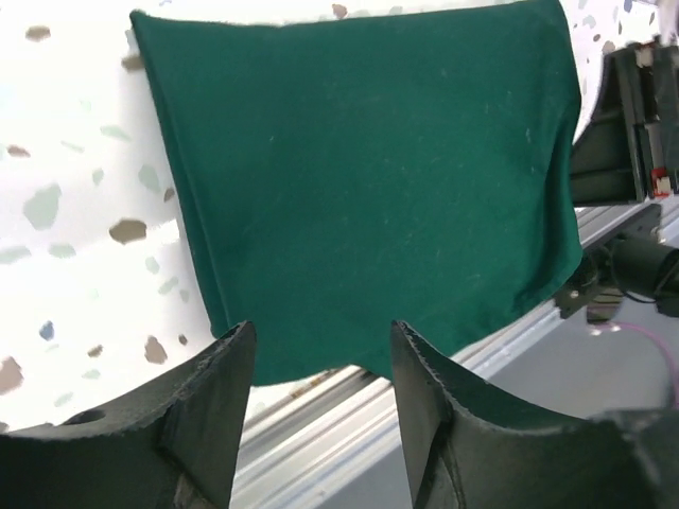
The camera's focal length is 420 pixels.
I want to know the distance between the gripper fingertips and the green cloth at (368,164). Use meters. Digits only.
0.118

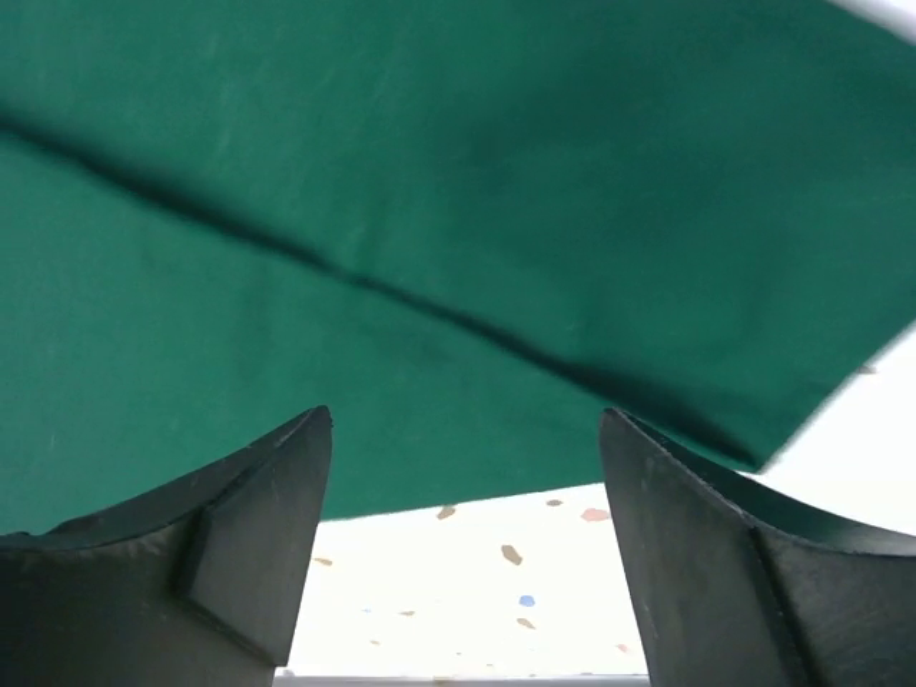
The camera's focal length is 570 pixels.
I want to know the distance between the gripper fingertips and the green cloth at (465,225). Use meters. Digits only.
0.084

